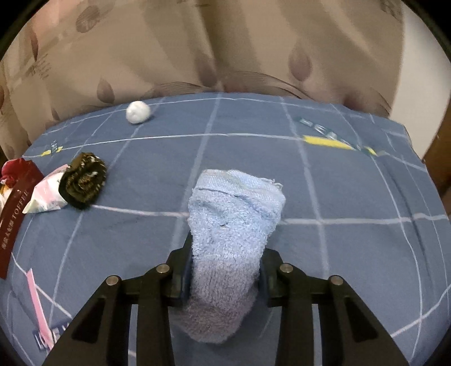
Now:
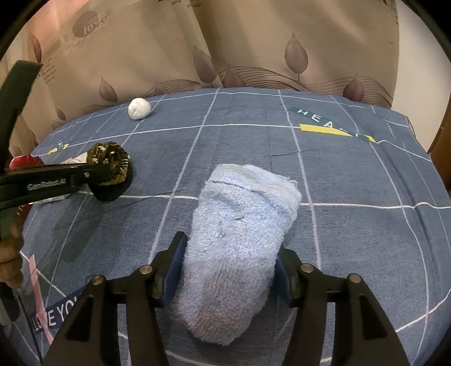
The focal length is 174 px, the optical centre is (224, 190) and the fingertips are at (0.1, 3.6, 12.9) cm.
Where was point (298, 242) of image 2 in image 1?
[306, 259]
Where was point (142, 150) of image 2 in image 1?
[142, 158]
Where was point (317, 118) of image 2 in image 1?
[320, 129]
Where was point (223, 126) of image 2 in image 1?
[227, 136]
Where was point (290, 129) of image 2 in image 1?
[294, 141]
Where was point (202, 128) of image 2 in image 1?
[205, 136]
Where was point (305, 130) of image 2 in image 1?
[309, 142]
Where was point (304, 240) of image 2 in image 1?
[311, 256]
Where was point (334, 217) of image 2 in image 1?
[338, 232]
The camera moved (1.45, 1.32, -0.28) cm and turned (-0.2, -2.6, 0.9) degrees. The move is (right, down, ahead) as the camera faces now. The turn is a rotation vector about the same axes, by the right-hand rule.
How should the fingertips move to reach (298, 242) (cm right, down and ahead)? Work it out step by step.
Same point in image 1: (306, 259)
Lens distortion: too large to triangulate
Depth by eye ≈ 11.6 cm
Right of the camera ≈ 5.5 cm
Down from the camera ≈ 3.9 cm
From the fingertips = (right, down, depth) − fingertips = (5.5, 3.9, 11.6) − (0.1, 3.6, 12.9) = (5.4, 0.3, -1.3) cm
Between the fingers? no
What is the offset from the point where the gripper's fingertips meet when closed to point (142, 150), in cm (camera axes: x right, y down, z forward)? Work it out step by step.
Same point in image 1: (142, 158)
Lens distortion: too large to triangulate
Depth by eye ≈ 20.9 cm
Right of the camera ≈ -10.9 cm
Down from the camera ≈ -5.3 cm
From the fingertips = (right, down, depth) − fingertips = (-10.9, -5.3, 20.9) − (0.1, 3.6, 12.9) = (-11.0, -8.9, 8.0) cm
Between the fingers? no
